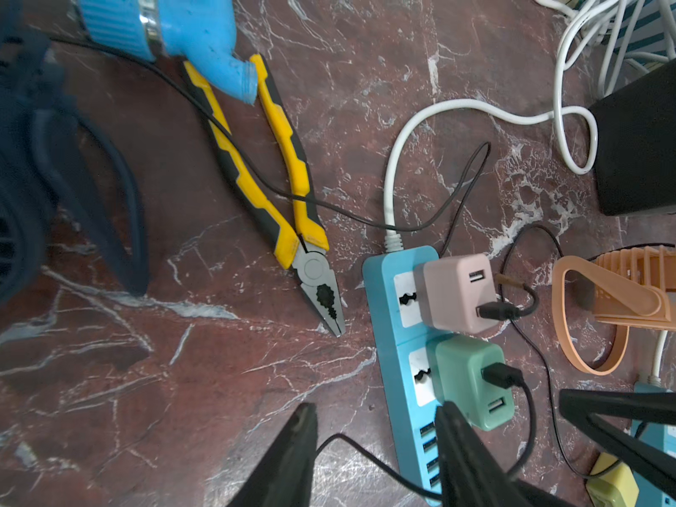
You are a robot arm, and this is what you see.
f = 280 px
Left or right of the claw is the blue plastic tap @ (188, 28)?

Left.

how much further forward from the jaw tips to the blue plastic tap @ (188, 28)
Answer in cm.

11.9 centimetres.

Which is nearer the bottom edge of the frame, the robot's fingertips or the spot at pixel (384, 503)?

The spot at pixel (384, 503).

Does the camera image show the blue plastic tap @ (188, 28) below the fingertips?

No.

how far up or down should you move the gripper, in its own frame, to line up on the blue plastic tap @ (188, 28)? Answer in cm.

Up 11.9 centimetres.

